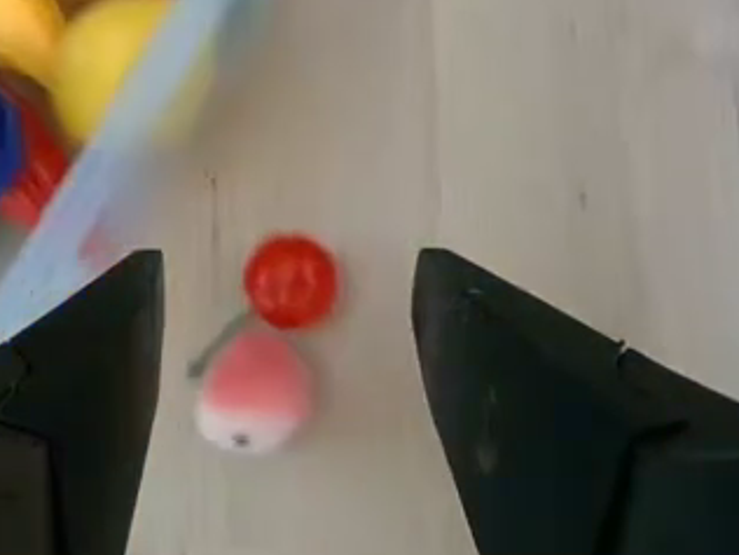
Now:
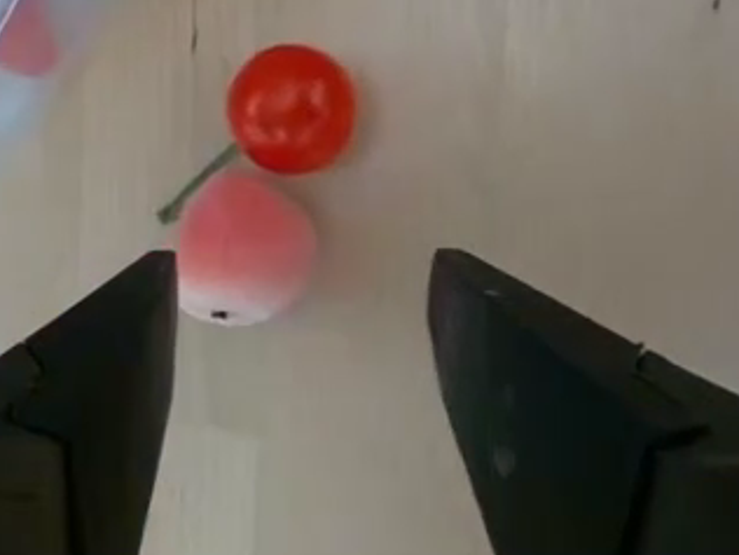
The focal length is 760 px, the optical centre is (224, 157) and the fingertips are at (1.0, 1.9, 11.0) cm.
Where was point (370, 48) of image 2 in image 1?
[345, 238]
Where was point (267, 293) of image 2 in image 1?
[277, 420]
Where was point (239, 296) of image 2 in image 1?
[254, 419]
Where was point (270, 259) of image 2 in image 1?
[278, 394]
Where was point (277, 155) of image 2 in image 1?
[281, 314]
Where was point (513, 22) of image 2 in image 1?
[443, 218]
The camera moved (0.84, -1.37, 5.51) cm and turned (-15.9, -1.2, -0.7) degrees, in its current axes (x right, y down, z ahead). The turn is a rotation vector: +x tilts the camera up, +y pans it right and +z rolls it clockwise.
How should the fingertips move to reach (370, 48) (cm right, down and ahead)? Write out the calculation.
In image 1: (345, 238)
Lens distortion: small
Corrected for the turn = (345, 238) rotated by (15.9, 1.2, 0.7) degrees = (363, 27)
Parallax in y = 27 - 48 = -21 px
Pixels from centre = 27 - 157 = -130 px
Depth = (focal length · move down - pixels from centre · move ahead) / parallax = (760 · (-1.37) - (-130) · 5.51) / (-21) = (-1041.2 - (-716.3)) / (-21) = -324.9 / (-21) = 15.5 cm
Right of the camera = (x - centre x) · depth / focal length = (370 - 224) · 15.5 / 760 = 3.0 cm
Down from the camera = (y - centre y) · depth / focal length = (48 - 157) · 15.5 / 760 = -2.2 cm
Offset = (right, down, depth) - fingertips = (3.0, -2.2, 15.5) - (1.0, 1.9, 11.0) = (2.0, -4.1, 4.5) cm
Between the fingers? no
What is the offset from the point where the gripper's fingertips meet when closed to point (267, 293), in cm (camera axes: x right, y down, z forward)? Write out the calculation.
In image 1: (277, 420)
Lens distortion: small
Corrected for the turn = (277, 420) rotated by (15.9, 1.2, 0.7) degrees = (288, 200)
Parallax in y = 200 - 293 = -93 px
Pixels from centre = 200 - 157 = 43 px
Depth = (focal length · move down - pixels from centre · move ahead) / parallax = (760 · (-1.37) - 43 · 5.51) / (-93) = (-1041.2 - 236.93) / (-93) = -1278.13 / (-93) = 13.7 cm
Right of the camera = (x - centre x) · depth / focal length = (267 - 224) · 13.7 / 760 = 0.8 cm
Down from the camera = (y - centre y) · depth / focal length = (293 - 157) · 13.7 / 760 = 2.5 cm
Offset = (right, down, depth) - fingertips = (0.8, 2.5, 13.7) - (1.0, 1.9, 11.0) = (-0.2, 0.6, 2.7) cm
Between the fingers? no
